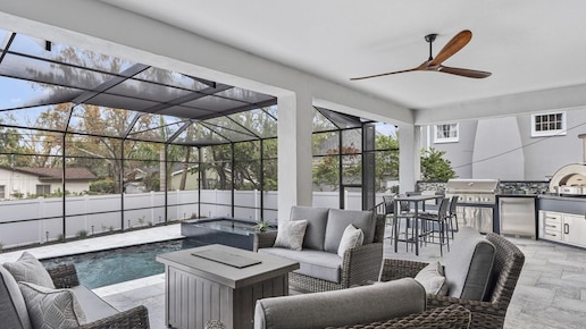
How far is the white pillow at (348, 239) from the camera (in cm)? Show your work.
Edge pixels: (353, 225), (340, 258)
Actual size ≈ 36.7 cm
Size in the image = √((353 − 340)² + (258 − 225)²) = 35 px
Focal length ≈ 340 px
Depth = focal length × actual size ÷ size in the image = 340 × 36.7 ÷ 35 = 356.5 cm
